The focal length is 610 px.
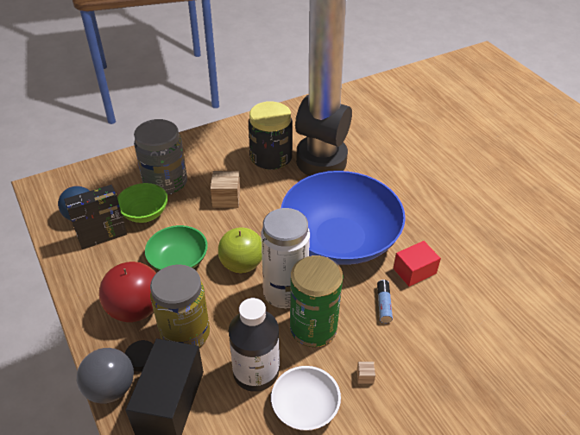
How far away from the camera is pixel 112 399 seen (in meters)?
0.745

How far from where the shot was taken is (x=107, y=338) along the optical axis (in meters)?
0.840

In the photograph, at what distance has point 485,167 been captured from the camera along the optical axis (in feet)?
3.614

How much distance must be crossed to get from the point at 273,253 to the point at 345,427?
0.772ft

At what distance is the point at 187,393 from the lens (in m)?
0.740

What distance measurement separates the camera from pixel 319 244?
958mm

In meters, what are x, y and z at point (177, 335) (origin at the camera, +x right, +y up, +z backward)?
(-0.144, -0.151, -0.789)

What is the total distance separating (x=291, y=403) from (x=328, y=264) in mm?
181

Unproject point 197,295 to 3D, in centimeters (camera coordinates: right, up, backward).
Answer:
(-11.5, -9.7, -76.2)

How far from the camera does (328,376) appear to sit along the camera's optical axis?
0.775 m

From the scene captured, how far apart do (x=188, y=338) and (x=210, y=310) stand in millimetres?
81

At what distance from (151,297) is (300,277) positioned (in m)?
0.189

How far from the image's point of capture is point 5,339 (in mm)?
1589

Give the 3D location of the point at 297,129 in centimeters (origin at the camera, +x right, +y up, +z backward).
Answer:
(1.3, 15.0, -103.1)

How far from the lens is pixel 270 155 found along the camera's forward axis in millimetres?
1059

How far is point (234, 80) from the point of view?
96.24 inches

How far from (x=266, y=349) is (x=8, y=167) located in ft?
5.388
